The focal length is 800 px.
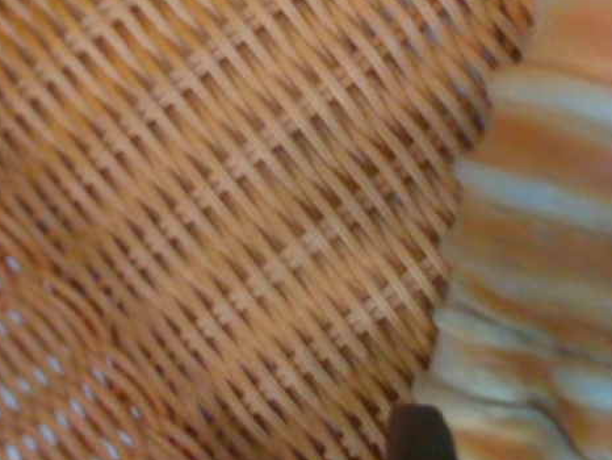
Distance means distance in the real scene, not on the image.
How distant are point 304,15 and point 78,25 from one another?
0.05m

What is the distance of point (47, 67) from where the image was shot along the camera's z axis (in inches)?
7.61

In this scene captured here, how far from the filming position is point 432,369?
0.529 feet

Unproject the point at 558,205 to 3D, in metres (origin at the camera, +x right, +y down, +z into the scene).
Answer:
(0.043, -0.004, 0.138)

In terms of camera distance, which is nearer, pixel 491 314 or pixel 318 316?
pixel 491 314

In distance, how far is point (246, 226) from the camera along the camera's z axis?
0.632 ft

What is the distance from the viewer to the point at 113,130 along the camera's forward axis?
0.19 metres

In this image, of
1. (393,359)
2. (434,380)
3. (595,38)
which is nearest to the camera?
(595,38)

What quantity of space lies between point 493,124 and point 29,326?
11.0 centimetres

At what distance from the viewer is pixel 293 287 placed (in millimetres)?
192

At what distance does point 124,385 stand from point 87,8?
0.09m

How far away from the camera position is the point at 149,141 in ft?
0.63

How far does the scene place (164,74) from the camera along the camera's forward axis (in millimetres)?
192

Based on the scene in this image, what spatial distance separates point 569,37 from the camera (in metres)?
0.14

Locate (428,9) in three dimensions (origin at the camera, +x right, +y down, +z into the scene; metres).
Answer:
(0.028, -0.051, 0.189)

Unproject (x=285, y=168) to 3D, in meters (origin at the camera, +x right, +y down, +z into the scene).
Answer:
(-0.005, -0.015, 0.192)

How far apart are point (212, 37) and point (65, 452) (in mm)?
101

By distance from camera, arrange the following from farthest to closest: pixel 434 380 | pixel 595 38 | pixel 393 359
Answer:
1. pixel 393 359
2. pixel 434 380
3. pixel 595 38

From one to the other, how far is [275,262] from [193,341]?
2.8cm

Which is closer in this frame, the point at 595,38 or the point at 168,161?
the point at 595,38

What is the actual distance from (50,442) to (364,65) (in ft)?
0.36

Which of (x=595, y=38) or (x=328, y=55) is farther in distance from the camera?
(x=328, y=55)

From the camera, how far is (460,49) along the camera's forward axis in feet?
0.62
